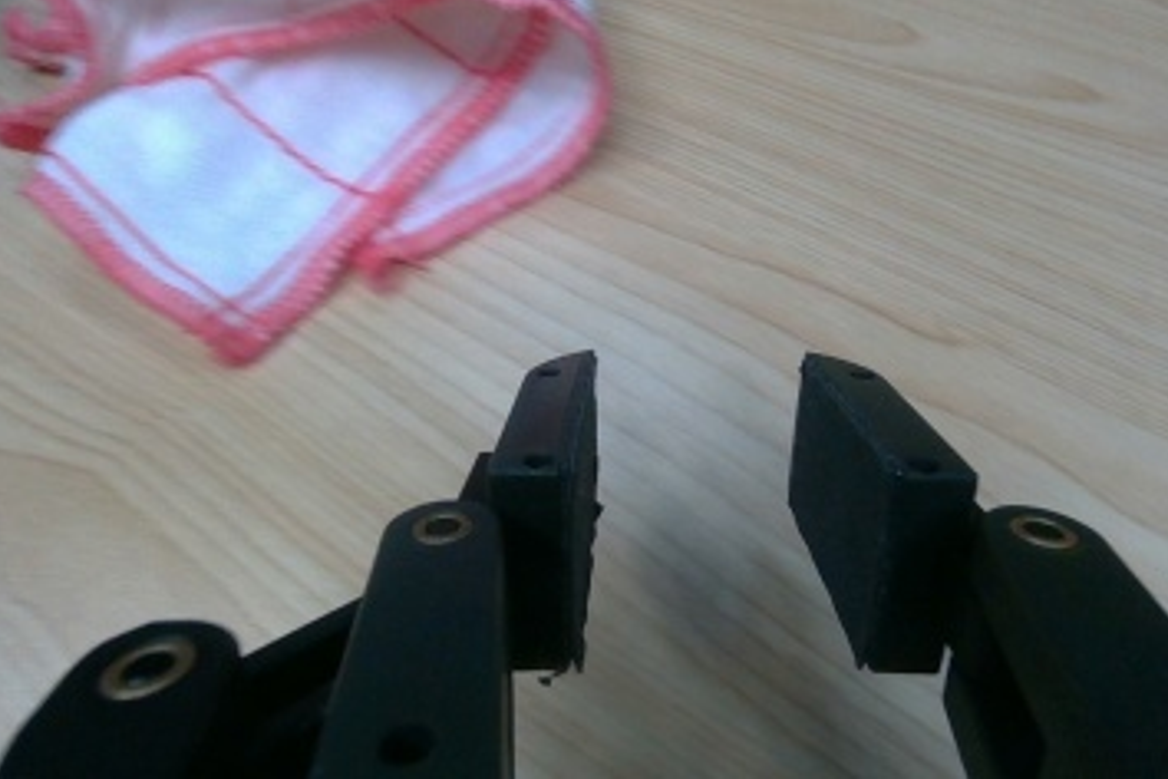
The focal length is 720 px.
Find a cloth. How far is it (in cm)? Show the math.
Position in the image: (242, 150)
Opposite edges: (34, 176), (569, 176)
Apparent size = 569 - 34 = 535 px
Real size ~ 11.4 cm
Depth = focal length * real size / apparent size = 720 * 11.4 / 535 = 15.3 cm
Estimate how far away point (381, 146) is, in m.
0.171
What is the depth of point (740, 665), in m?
0.116
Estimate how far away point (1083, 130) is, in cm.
17.9
